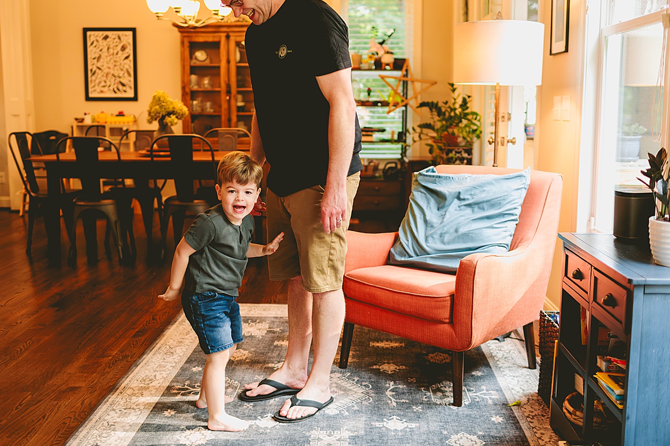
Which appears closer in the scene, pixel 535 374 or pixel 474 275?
pixel 474 275

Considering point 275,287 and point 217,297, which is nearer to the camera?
point 217,297

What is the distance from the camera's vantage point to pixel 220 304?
2.09 m

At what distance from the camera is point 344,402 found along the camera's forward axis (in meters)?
2.31

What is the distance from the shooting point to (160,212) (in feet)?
16.4

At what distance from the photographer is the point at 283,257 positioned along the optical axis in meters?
2.30

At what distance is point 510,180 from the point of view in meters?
2.65

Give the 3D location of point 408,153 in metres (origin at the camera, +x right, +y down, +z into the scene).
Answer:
(0.79, -0.75, 6.75)

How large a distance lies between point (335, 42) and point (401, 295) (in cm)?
96

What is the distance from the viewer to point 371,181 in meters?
6.30

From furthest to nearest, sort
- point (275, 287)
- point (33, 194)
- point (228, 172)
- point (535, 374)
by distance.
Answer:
point (33, 194)
point (275, 287)
point (535, 374)
point (228, 172)

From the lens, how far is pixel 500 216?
262 centimetres

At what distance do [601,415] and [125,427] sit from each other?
5.04ft

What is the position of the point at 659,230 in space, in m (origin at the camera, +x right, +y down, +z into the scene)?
(0.84, 0.02, 1.62)

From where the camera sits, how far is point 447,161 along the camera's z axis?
5.30m

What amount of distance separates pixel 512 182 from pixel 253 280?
2043mm

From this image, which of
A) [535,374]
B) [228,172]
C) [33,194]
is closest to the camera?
[228,172]

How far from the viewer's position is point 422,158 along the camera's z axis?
6.24 m

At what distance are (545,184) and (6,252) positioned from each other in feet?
13.3

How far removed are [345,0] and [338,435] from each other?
5.45 metres

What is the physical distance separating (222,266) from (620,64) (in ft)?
5.77

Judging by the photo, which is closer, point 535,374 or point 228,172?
point 228,172

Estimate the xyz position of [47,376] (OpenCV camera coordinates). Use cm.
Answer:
(-117, 63, 255)
